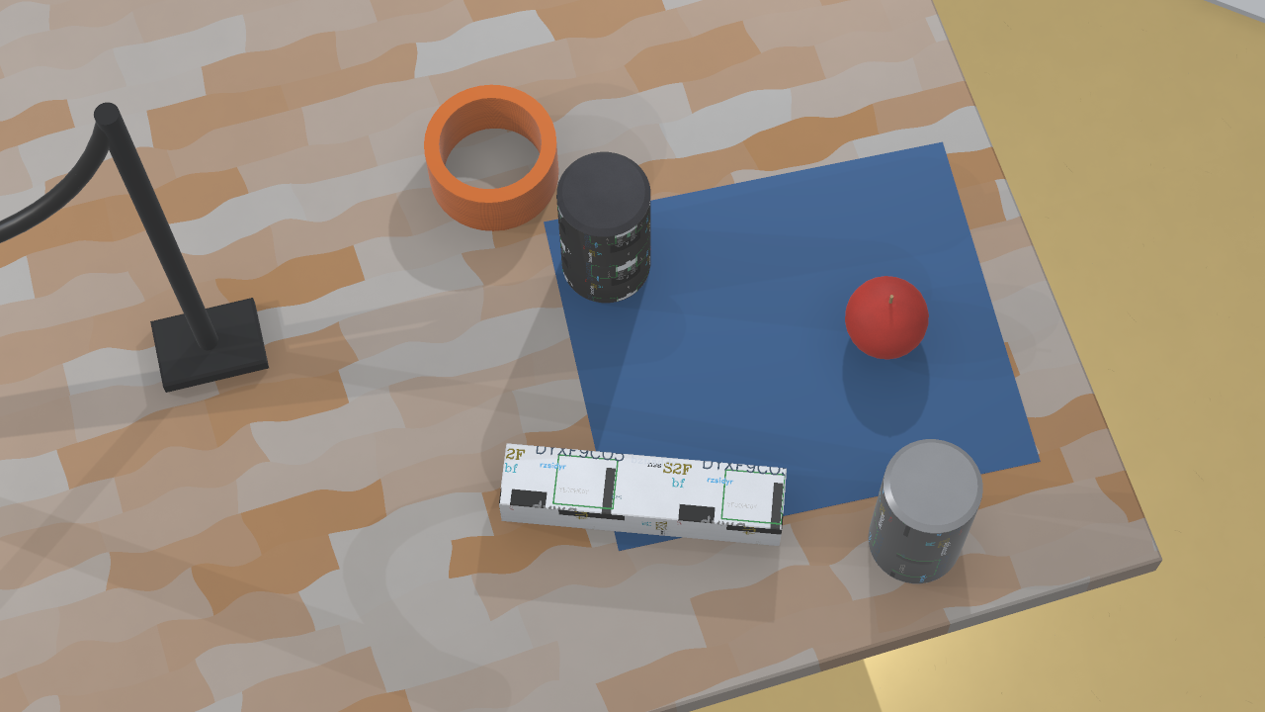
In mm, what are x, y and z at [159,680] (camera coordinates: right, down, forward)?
(-328, 225, 1613)

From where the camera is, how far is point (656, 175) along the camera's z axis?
1762mm

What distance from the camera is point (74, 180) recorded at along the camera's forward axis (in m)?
1.43

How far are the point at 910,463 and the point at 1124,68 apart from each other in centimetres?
145.3

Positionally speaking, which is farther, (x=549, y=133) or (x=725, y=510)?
(x=549, y=133)

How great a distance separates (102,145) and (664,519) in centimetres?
47.2

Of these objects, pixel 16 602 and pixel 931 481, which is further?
pixel 16 602

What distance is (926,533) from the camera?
1.53 m

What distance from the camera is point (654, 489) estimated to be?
5.329 ft

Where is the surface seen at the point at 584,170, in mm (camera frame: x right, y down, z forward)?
(-34, -130, 1627)

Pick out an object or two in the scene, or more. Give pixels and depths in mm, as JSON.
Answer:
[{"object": "can", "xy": [605, 226], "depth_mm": 1610}]

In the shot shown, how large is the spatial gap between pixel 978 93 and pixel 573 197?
133.7 cm

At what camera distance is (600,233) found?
161.1 centimetres

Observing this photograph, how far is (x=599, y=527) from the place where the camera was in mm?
1648

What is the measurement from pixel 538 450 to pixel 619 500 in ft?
0.22

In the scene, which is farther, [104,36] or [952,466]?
[104,36]

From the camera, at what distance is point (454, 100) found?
1.73 metres

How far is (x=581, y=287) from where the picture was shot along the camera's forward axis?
1.70 meters
